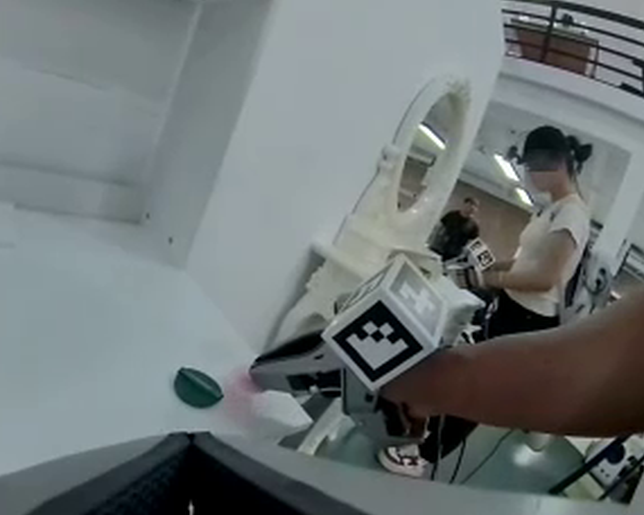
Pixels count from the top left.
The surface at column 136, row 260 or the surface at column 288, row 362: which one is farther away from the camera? The surface at column 136, row 260
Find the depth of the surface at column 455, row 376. 11.8 inches
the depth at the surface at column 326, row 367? 12.8 inches
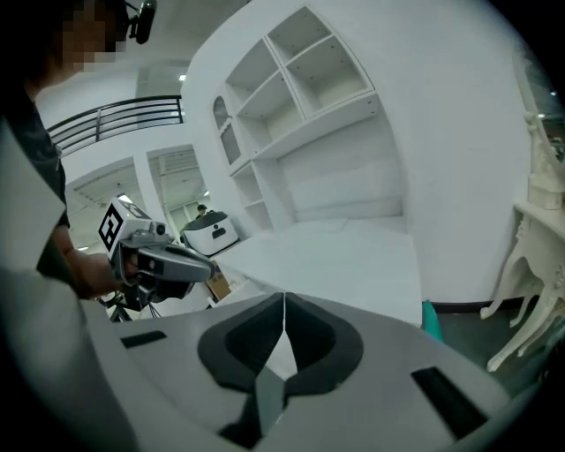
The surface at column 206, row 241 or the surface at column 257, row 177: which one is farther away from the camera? The surface at column 206, row 241
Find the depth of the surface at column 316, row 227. 30.7 inches
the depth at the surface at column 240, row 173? 35.3 inches
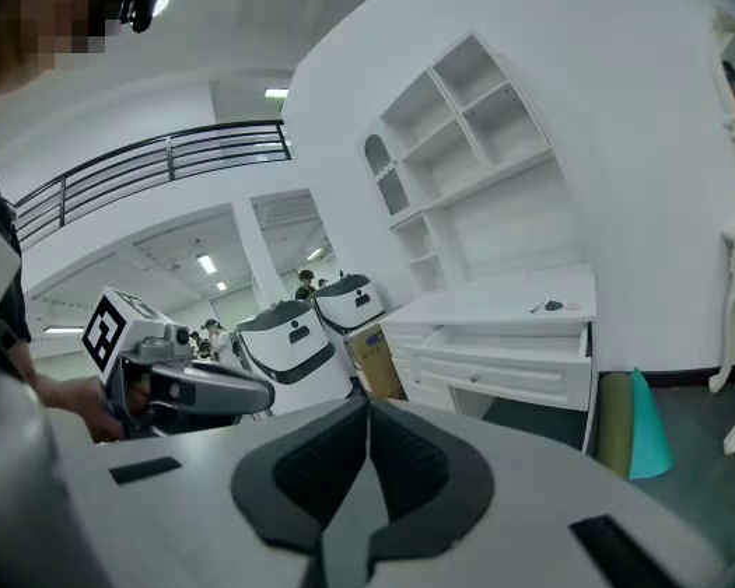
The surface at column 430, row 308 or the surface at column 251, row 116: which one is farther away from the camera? The surface at column 251, row 116
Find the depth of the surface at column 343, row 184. 77.9 inches
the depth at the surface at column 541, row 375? 15.9 inches
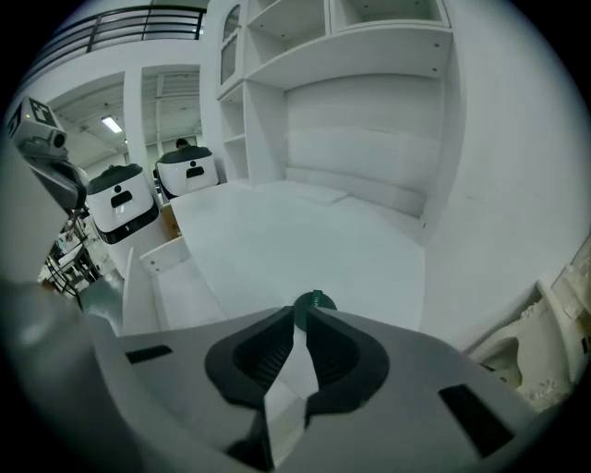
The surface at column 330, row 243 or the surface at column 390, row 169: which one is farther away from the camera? The surface at column 390, row 169
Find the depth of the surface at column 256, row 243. 10.9 inches
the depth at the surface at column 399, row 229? 13.4 inches
